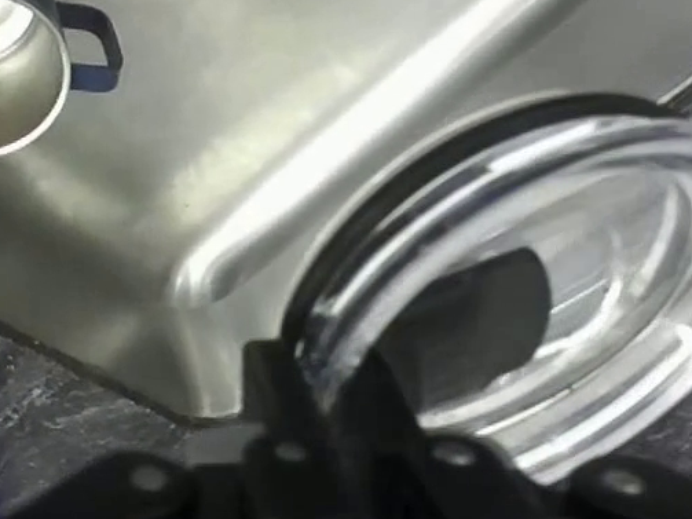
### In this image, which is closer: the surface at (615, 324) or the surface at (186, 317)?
Of the surface at (615, 324) and the surface at (186, 317), the camera is closer to the surface at (615, 324).

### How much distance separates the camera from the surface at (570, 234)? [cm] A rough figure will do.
The distance from the camera to the surface at (570, 234) is 19 centimetres.

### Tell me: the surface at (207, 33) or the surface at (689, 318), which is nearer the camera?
Depth-wise, of the surface at (207, 33) and the surface at (689, 318), the nearer is the surface at (689, 318).

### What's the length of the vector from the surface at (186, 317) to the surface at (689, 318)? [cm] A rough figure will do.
Taking depth into account, the surface at (186, 317) and the surface at (689, 318) are 52 centimetres apart.

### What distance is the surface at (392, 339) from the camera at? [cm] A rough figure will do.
From the look of it, the surface at (392, 339) is 19 centimetres from the camera.

